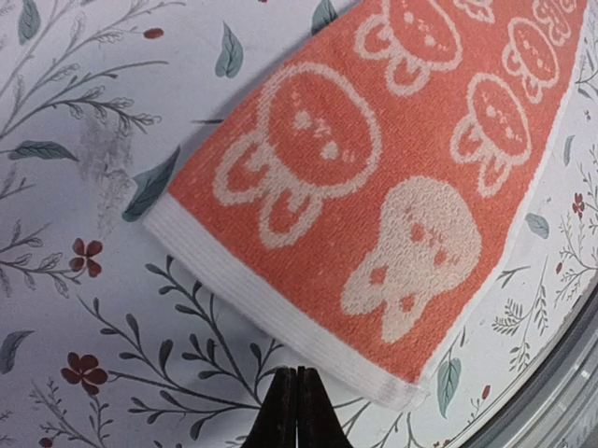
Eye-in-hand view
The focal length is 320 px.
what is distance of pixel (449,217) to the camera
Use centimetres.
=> 13.0 centimetres
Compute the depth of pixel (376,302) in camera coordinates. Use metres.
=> 0.120 metres
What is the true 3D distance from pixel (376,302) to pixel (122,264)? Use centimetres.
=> 9.6 centimetres
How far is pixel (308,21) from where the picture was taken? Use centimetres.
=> 11.8 centimetres
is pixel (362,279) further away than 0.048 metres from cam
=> yes
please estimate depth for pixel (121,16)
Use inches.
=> 4.0 inches
